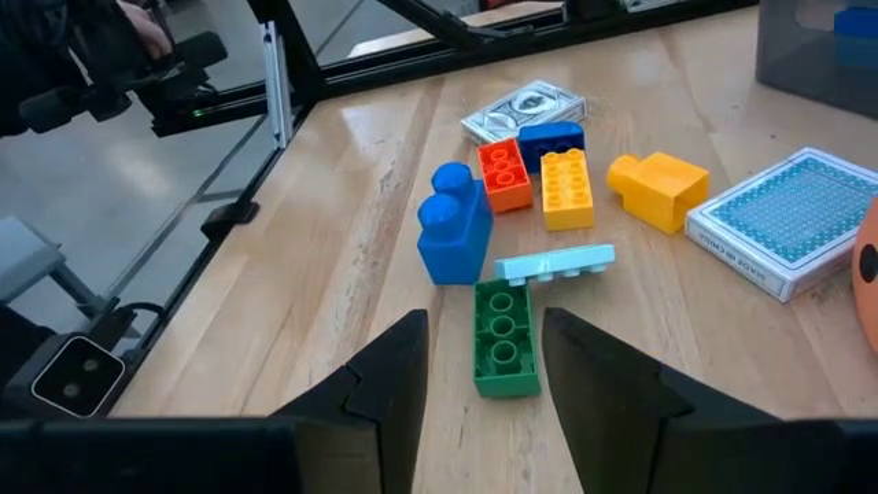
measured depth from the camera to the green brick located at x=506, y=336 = 23 cm.
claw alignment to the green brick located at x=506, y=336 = Right by 2 cm and down by 7 cm.
